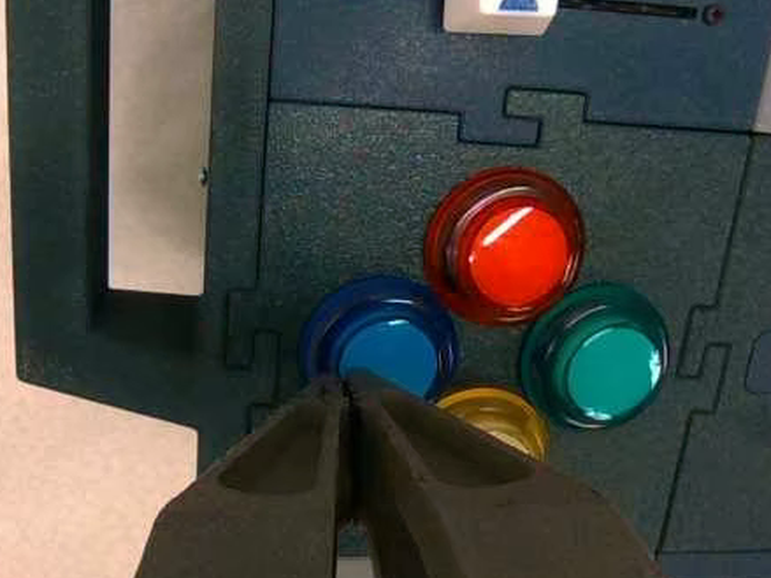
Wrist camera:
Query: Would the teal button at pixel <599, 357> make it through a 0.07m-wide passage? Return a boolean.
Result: true
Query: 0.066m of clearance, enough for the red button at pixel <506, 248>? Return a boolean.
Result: true
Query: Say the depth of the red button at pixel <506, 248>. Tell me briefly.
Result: Close to 0.148m.
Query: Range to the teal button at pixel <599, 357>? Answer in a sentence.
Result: I'd estimate 0.156m.
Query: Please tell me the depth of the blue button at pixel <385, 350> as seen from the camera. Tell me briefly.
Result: Roughly 0.149m.
